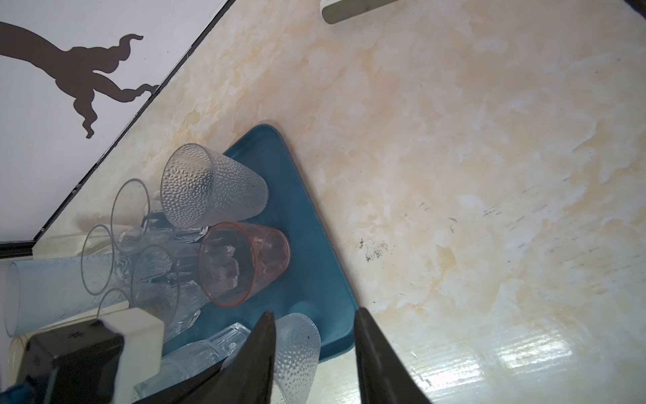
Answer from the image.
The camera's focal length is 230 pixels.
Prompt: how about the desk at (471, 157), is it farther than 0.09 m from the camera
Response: yes

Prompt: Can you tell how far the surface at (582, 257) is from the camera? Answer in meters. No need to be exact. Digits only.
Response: 0.17

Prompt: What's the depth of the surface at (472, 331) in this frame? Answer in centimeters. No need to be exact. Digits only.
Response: 20

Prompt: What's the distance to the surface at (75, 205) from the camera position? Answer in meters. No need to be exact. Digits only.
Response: 0.55

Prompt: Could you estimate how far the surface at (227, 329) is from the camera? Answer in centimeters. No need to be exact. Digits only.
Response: 31

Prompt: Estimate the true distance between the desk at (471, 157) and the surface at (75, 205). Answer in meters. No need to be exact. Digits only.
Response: 0.80

